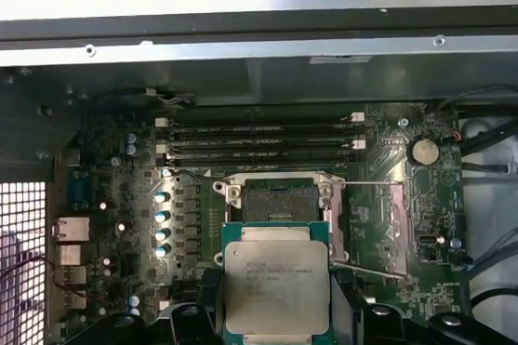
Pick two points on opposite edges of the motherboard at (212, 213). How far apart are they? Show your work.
True size ≈ 30.2 cm
Endpoints: (64, 213), (463, 213)
Size in pixels = 463 − 64 = 399 px
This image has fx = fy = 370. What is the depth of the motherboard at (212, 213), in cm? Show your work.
Distance = focal length × true size / size in pixels = 370 × 30.2 / 399 = 28.0 cm
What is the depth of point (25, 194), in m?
0.234
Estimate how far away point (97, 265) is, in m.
0.282
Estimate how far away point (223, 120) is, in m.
0.292
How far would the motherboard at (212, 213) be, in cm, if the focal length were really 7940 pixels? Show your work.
Distance = focal length × true size / size in pixels = 7940 × 30.2 / 399 = 601.0 cm
